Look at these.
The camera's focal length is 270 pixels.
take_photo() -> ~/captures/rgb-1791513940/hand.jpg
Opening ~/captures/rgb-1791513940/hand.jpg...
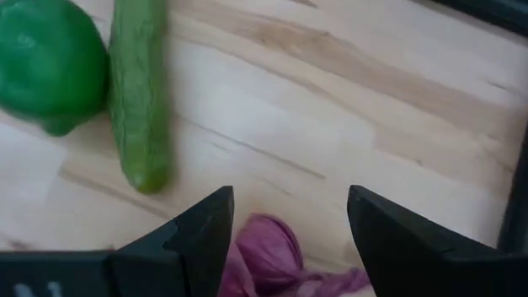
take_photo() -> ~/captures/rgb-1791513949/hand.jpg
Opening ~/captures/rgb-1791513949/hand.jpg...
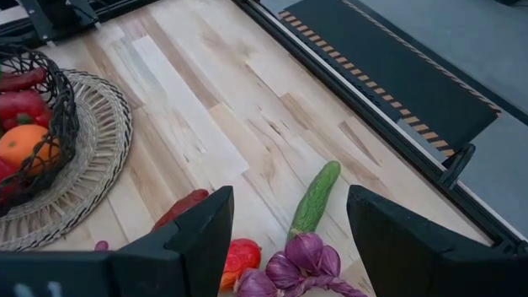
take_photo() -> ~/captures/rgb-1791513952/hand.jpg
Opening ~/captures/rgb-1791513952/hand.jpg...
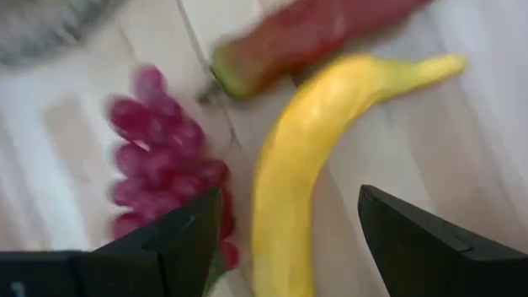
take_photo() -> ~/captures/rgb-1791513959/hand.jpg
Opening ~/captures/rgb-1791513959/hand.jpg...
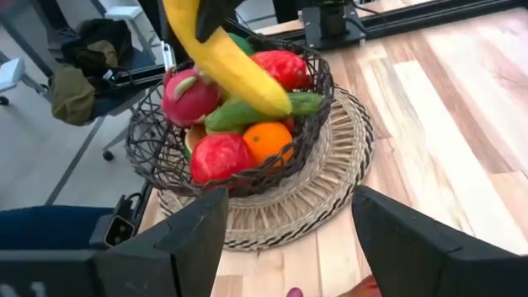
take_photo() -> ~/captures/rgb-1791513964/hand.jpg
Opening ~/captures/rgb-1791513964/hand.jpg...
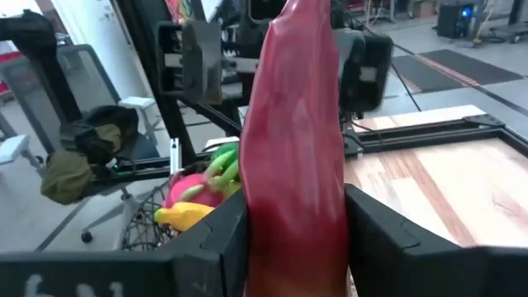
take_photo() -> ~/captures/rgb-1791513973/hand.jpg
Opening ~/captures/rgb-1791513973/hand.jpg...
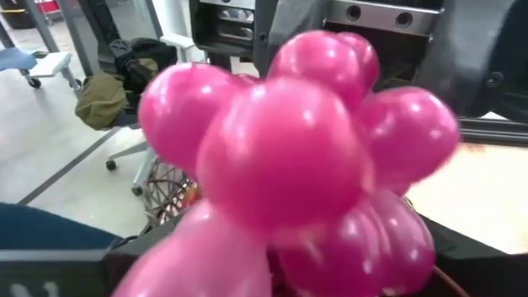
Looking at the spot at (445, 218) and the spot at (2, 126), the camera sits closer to the spot at (445, 218).
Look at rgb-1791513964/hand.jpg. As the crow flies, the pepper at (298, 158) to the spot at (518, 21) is 599.3 centimeters.
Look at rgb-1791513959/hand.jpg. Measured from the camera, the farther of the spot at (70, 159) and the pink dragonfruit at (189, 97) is the spot at (70, 159).
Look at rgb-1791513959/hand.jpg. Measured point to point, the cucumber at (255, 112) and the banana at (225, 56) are 9.5 centimeters apart.
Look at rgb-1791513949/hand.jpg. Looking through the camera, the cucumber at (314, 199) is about 41.9 centimeters away.
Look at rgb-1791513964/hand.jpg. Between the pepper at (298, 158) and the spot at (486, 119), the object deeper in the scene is the spot at (486, 119).
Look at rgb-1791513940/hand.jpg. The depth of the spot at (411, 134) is 21.3 centimeters.
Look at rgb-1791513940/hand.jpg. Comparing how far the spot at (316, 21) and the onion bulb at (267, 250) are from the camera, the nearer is the onion bulb at (267, 250).
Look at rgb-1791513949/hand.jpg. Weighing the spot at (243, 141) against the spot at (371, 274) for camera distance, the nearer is the spot at (371, 274).
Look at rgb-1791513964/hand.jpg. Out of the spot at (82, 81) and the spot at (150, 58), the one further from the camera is the spot at (82, 81).
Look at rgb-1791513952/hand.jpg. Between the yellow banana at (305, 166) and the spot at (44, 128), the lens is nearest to the yellow banana at (305, 166).
